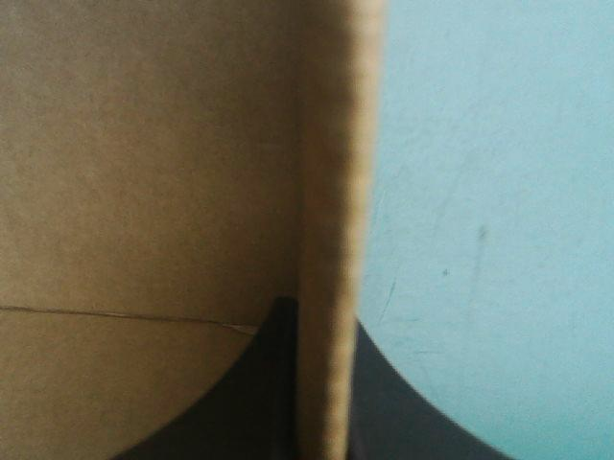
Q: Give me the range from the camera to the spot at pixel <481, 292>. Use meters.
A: 0.322 m
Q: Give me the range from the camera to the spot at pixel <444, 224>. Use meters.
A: 0.326 m
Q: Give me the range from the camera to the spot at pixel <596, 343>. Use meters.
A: 0.322 m
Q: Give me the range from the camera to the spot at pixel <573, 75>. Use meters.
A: 0.346 m
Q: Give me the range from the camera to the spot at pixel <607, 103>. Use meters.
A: 0.345 m
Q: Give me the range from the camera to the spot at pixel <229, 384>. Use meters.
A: 0.080 m
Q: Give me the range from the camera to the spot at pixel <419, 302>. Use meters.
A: 0.319 m
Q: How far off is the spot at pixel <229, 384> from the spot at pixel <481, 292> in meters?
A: 0.276 m
